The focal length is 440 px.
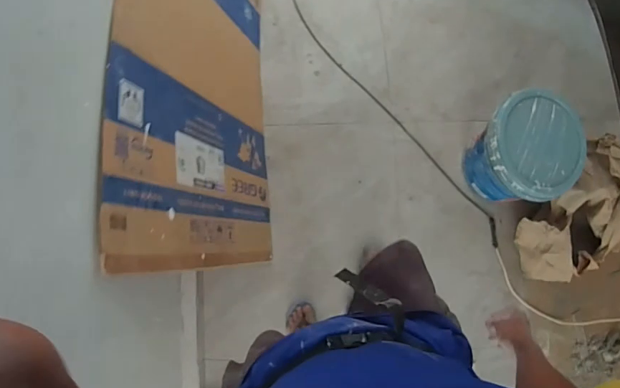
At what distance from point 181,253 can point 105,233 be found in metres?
0.25

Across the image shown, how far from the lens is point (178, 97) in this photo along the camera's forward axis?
924 millimetres

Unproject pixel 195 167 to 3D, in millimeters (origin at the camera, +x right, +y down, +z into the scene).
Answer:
(-261, -60, 982)

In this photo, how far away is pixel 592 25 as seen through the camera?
1.53 meters

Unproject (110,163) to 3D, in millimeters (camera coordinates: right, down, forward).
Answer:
(-336, -48, 688)

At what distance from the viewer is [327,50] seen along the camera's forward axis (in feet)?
4.89

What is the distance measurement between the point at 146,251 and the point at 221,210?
1.111 feet

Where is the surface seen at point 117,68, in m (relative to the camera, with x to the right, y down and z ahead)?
(-0.346, -0.223, 0.720)

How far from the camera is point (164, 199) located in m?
0.85

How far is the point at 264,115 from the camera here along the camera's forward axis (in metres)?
1.45

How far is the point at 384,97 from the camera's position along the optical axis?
1.50 meters

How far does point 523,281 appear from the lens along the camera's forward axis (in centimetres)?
141.8

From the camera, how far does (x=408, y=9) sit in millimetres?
1536

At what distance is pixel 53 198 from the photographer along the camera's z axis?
529 millimetres
